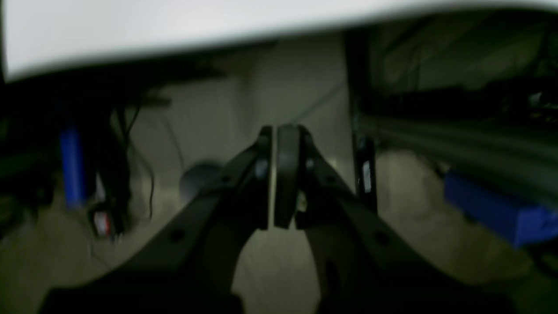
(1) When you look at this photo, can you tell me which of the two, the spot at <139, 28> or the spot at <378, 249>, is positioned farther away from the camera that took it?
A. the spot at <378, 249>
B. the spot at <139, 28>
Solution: B.
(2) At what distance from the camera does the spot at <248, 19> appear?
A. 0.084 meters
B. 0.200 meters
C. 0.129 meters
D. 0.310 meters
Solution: C.
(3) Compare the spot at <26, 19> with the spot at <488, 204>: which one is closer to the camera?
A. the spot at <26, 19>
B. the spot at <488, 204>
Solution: A.
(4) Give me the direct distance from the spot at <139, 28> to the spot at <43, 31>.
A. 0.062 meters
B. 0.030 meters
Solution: A.
